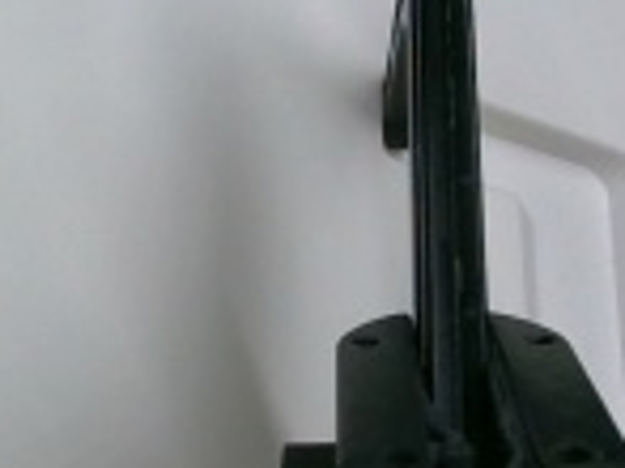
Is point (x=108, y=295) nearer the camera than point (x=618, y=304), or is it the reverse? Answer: point (x=108, y=295)
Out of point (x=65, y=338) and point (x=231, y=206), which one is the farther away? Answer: point (x=231, y=206)
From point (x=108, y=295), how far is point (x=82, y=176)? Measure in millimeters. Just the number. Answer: 26
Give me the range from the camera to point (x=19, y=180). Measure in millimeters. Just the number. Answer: 191
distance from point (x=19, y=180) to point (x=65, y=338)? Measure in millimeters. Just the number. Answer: 34
